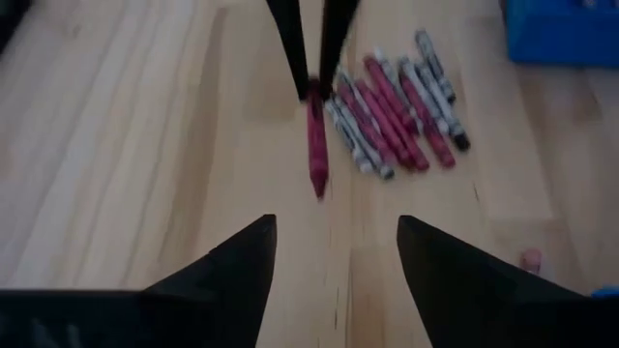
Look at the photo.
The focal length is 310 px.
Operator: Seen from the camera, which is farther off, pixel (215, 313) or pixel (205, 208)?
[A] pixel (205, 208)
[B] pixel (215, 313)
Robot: A
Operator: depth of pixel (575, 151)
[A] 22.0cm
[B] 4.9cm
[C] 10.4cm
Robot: A
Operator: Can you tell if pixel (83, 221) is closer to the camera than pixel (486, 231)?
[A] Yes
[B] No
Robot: B
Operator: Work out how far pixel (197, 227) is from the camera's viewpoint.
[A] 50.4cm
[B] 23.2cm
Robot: B
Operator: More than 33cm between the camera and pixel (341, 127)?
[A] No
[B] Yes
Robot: A
